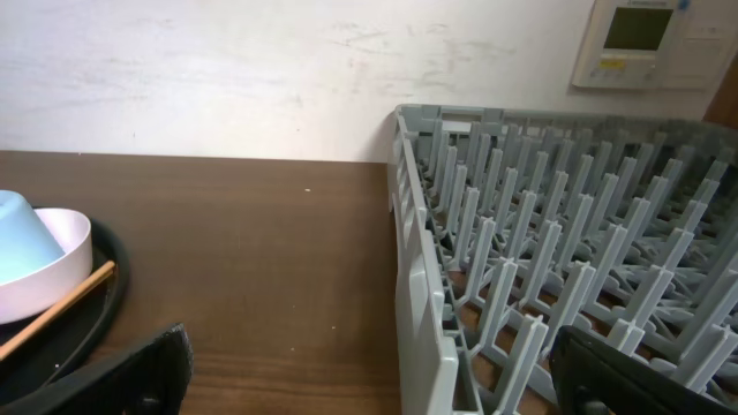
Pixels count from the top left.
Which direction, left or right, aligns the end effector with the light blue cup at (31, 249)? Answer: Left
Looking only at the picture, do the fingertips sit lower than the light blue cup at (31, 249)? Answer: Yes
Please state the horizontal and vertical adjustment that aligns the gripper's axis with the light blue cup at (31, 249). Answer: Left 27.7 cm, down 8.8 cm
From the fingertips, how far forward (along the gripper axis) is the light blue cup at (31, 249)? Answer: 18.9 cm
